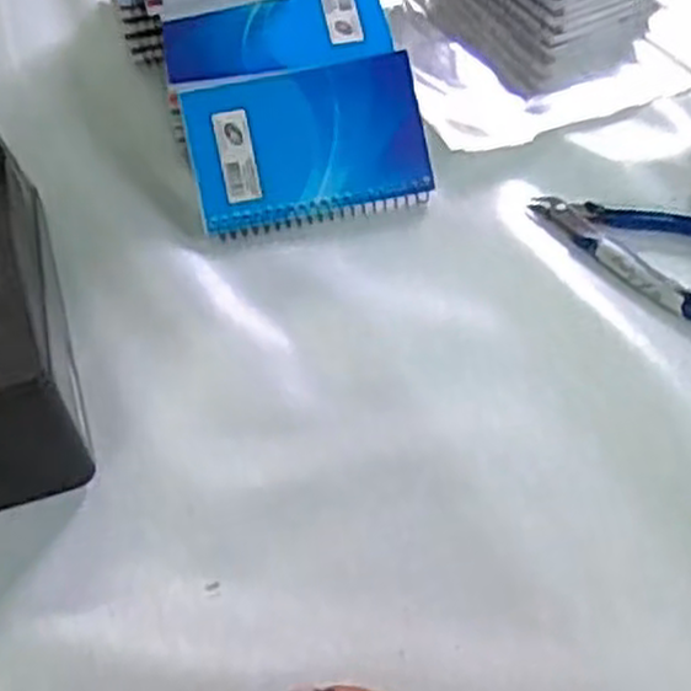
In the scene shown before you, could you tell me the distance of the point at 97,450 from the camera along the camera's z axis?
45.6 cm

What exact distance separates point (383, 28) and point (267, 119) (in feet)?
0.29

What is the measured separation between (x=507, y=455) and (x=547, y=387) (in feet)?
0.14

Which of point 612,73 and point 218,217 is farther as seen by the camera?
point 612,73

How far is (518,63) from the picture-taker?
66.2 cm

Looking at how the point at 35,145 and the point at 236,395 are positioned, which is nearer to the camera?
the point at 236,395

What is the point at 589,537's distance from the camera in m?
0.43

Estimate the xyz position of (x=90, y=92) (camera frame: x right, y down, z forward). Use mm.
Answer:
(-166, -165, 622)

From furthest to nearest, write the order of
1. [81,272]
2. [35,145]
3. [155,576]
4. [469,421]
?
[35,145]
[81,272]
[469,421]
[155,576]

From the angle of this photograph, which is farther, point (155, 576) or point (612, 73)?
point (612, 73)

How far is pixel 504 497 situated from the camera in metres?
0.44

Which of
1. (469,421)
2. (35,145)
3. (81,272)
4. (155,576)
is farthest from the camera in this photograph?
(35,145)

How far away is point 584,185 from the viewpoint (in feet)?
1.82

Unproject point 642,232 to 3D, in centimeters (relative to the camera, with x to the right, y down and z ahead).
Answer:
(15.9, -6.0, 52.7)

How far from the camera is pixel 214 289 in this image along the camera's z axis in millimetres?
515

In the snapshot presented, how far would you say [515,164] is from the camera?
566mm

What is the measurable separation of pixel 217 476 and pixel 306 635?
0.09 metres

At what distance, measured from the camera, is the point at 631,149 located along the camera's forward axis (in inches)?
22.44

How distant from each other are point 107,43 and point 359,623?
0.43 metres

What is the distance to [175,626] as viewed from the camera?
0.41 metres

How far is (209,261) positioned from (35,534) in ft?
0.58

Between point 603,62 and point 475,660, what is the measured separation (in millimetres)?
408

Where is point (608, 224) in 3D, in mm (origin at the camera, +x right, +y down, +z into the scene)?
(142, -66, 533)
